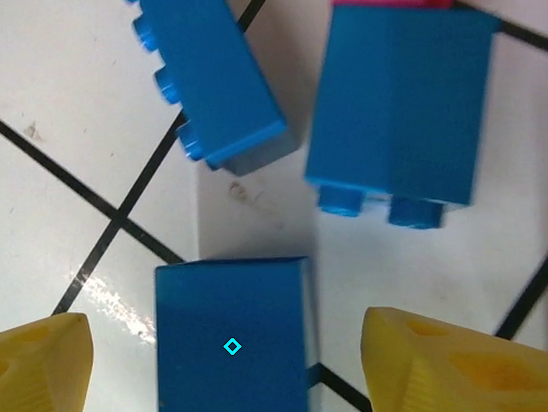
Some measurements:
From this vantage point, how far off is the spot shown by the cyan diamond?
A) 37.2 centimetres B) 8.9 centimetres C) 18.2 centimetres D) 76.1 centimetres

B

